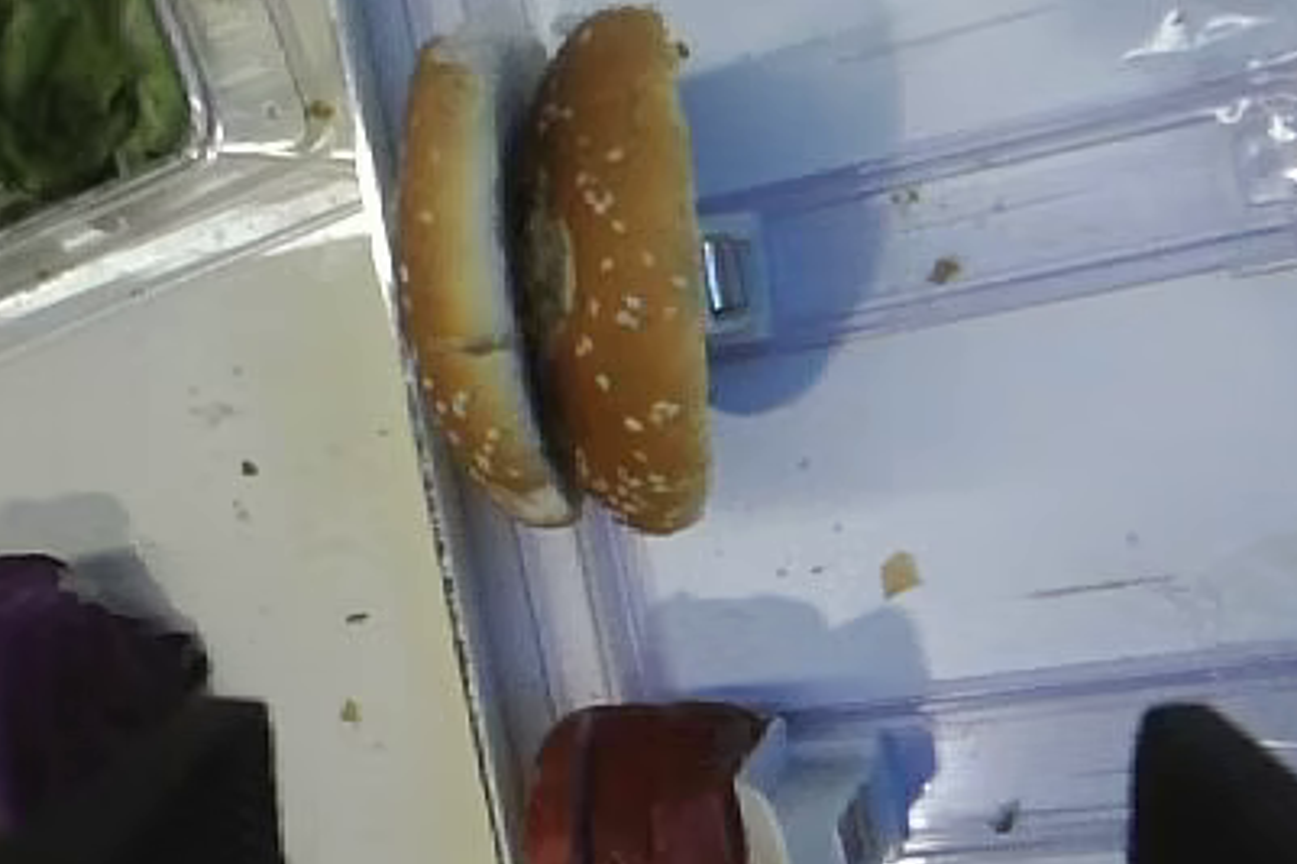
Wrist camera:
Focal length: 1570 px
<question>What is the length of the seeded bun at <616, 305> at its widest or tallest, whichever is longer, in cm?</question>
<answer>8.6 centimeters</answer>
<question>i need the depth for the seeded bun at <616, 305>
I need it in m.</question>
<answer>0.244 meters</answer>
